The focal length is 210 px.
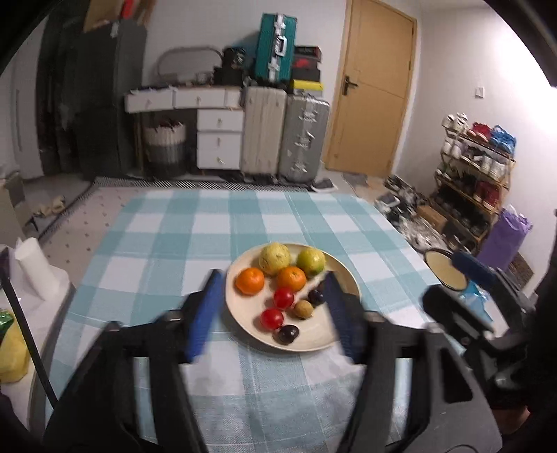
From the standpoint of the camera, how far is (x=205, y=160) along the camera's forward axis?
1.615m

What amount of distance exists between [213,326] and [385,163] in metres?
2.667

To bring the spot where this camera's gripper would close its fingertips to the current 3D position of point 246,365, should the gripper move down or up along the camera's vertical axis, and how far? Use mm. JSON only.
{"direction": "down", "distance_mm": 140}

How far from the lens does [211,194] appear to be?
0.549 m

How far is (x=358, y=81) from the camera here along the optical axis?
176.9 centimetres

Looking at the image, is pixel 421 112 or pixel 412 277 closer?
pixel 412 277

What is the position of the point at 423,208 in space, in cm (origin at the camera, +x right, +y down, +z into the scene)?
(121.1, -7.8, 141.2)

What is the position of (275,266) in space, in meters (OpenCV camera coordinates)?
(0.004, 0.071, 0.313)

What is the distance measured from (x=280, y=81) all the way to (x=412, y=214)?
1457mm

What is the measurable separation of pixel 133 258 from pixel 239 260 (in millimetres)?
198

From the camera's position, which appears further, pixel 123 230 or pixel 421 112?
pixel 421 112

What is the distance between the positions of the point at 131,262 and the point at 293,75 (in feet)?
5.548

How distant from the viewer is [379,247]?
0.441 metres

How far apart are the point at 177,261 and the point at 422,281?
48.0cm

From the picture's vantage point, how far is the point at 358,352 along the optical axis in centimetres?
6.6

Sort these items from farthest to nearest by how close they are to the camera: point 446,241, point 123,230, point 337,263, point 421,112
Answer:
point 421,112 → point 446,241 → point 123,230 → point 337,263

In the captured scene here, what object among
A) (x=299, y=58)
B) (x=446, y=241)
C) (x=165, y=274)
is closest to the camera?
(x=165, y=274)

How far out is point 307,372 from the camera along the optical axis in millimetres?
208

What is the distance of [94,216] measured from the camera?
1.067 meters

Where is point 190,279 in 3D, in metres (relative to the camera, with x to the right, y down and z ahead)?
(-0.129, 0.097, 0.310)

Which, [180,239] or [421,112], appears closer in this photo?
[180,239]

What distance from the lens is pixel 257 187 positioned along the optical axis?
1657mm

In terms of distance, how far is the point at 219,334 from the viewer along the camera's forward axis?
0.241 metres

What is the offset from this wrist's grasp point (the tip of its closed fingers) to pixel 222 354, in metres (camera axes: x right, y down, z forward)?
(-0.061, 0.131, 0.088)

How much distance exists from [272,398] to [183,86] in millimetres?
1794

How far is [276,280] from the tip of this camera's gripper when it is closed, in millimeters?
208

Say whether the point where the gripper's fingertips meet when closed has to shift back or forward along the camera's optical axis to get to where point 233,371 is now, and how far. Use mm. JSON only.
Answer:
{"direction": "forward", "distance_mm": 70}
